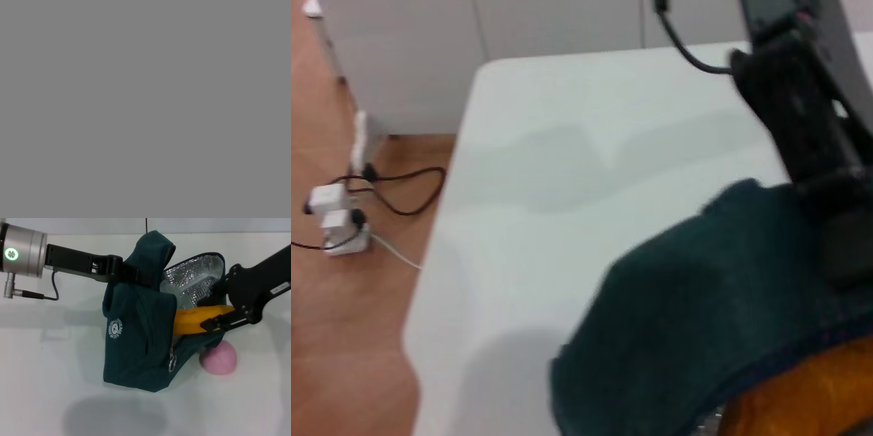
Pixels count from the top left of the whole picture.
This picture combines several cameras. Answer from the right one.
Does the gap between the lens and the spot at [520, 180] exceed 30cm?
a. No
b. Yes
b
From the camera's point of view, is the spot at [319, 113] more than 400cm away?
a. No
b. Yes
a
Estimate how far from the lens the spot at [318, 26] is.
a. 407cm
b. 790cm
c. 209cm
c
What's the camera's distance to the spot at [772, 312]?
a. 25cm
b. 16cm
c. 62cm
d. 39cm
a
